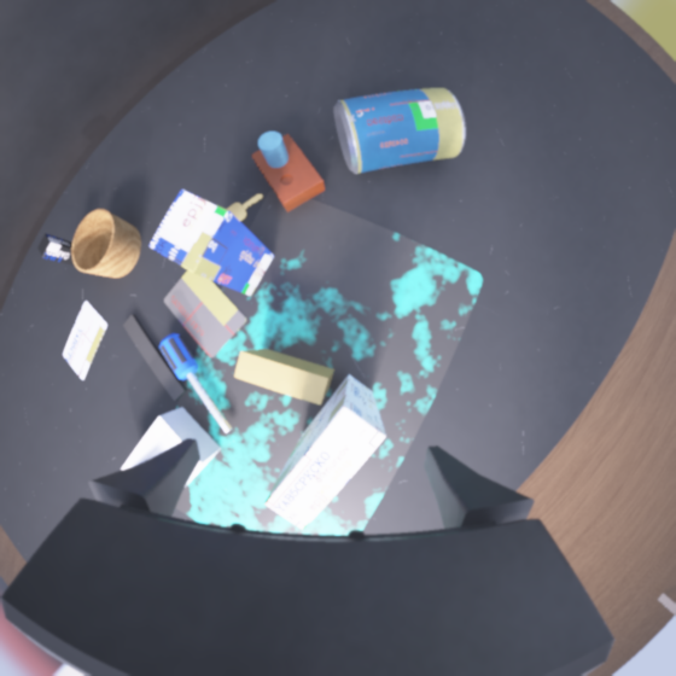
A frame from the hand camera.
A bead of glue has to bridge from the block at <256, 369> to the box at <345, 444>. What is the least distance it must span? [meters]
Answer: 0.006 metres
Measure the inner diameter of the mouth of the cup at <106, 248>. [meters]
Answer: 0.065 metres
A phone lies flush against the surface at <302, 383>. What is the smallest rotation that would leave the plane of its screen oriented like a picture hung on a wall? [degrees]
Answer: 90°
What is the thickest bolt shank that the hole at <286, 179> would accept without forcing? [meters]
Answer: 0.012 metres
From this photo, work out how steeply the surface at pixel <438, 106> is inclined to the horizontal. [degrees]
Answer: 10°
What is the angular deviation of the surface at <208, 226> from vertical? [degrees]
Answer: 90°
